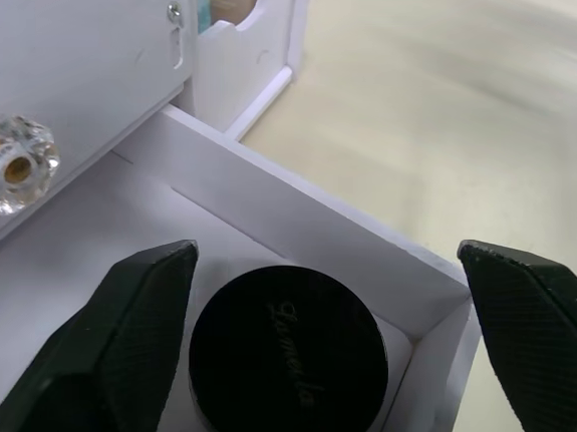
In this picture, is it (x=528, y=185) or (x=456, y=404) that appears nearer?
(x=456, y=404)

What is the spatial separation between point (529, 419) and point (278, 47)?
21.1 centimetres

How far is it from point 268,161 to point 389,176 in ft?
0.362

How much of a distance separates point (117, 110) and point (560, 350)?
0.360ft

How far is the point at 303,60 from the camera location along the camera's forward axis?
28.9cm

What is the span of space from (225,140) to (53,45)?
56mm

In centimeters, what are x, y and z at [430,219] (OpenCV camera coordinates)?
(7.2, 0.1, 19.9)

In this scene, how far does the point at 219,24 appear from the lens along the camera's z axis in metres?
0.161

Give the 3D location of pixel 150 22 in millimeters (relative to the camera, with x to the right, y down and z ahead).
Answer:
(-37, -52, 106)

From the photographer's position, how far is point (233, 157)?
128 millimetres

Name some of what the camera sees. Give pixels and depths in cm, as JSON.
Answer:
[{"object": "compact", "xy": [287, 358], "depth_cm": 8.5}]

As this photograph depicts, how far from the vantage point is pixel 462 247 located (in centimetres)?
9.2

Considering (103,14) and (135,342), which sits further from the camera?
(103,14)

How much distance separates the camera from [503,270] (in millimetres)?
75

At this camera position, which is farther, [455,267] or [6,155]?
[455,267]

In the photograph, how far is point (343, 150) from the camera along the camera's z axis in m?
0.230

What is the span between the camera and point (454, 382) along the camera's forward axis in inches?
3.81

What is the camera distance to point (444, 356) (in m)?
0.095
